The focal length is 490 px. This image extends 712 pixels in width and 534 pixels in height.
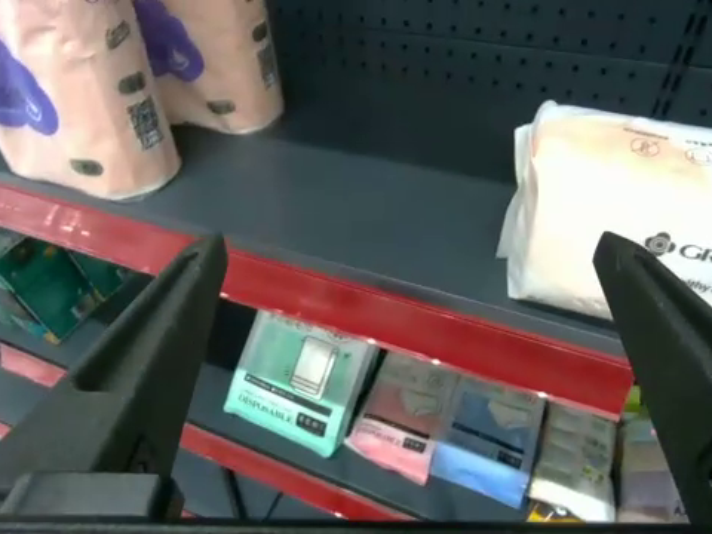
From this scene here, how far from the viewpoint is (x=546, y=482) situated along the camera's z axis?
23.38 inches

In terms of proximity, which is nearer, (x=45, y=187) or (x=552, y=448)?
(x=45, y=187)

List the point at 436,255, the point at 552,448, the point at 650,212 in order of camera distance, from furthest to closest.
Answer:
the point at 552,448 > the point at 436,255 > the point at 650,212

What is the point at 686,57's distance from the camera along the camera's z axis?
1.390 feet

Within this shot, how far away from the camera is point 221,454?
0.712 meters

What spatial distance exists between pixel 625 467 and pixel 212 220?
1.927 ft

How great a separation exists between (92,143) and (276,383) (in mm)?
425

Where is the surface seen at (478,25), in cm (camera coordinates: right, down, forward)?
(11.8, -23.5, 47.5)

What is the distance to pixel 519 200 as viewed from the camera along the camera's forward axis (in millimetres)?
273

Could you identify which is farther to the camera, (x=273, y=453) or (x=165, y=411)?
(x=273, y=453)

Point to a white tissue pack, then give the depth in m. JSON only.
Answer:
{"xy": [683, 223], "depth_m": 0.221}

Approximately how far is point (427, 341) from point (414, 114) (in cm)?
26.0

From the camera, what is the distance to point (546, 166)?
0.239 m

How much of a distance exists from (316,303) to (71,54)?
23.0 cm

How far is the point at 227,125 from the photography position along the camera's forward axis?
1.527 feet

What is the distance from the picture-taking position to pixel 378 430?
660mm

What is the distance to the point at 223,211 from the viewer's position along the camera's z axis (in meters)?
0.386

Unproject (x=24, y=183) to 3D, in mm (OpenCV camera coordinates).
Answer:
(-293, -74, 438)
